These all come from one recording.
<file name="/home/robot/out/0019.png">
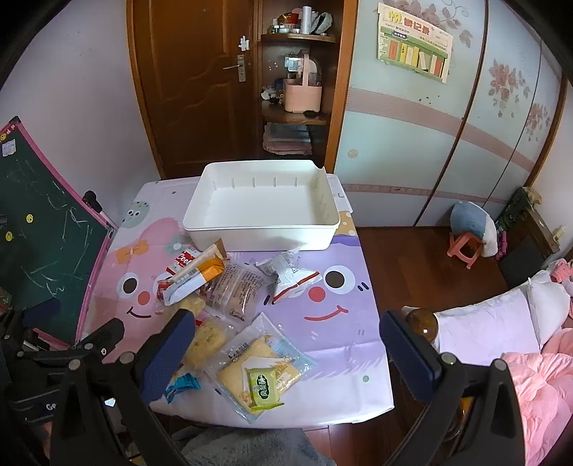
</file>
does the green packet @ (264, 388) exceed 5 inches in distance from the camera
Yep
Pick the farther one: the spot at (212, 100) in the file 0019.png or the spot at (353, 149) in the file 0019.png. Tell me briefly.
Farther: the spot at (212, 100) in the file 0019.png
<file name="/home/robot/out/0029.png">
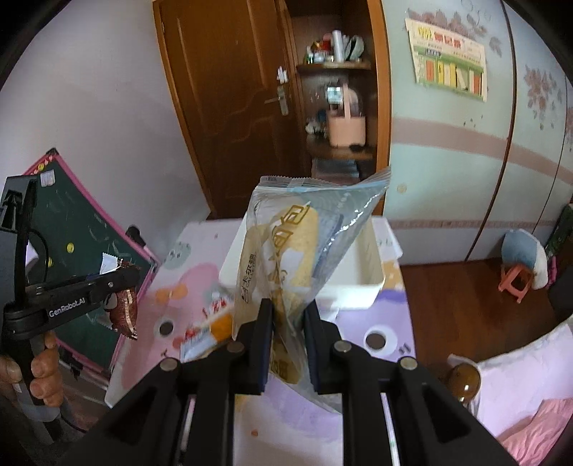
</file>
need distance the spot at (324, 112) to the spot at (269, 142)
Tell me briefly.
Just about 16.8 inches.
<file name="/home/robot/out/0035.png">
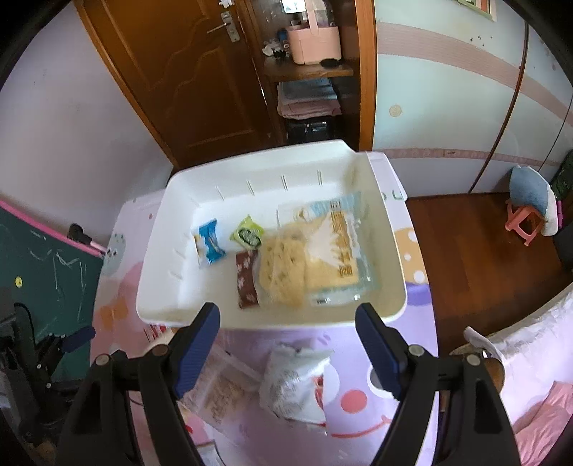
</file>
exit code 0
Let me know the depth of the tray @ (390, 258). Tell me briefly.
8.2 inches, roughly.
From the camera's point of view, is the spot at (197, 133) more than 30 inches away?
Yep
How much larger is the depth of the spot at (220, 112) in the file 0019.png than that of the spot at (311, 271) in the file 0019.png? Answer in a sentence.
That's about 33.5 inches.
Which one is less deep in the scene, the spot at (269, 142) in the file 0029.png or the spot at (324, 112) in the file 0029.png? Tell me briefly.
Going with the spot at (324, 112) in the file 0029.png.
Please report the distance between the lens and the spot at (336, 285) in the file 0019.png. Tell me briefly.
16.7 inches.
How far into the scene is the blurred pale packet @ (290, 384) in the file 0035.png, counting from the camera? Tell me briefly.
7.3 inches or so.
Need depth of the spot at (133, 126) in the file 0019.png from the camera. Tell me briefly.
About 42.0 inches from the camera.
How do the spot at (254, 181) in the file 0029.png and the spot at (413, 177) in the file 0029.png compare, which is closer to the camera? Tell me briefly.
Closer: the spot at (413, 177) in the file 0029.png
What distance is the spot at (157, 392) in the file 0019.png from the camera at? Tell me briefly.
Depth: 2.4 inches.
